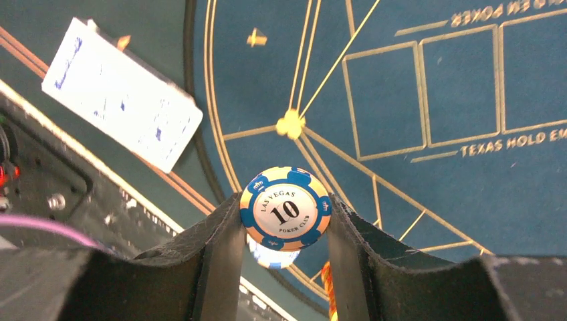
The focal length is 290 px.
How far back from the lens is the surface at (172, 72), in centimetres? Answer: about 25.4 centimetres
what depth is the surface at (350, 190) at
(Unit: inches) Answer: about 10.6 inches
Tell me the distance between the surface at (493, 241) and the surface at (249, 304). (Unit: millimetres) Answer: about 253 millimetres
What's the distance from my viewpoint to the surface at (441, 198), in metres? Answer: about 0.268 metres
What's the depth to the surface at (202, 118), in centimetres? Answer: about 26.0 centimetres
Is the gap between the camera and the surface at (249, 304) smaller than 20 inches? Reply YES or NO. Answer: YES
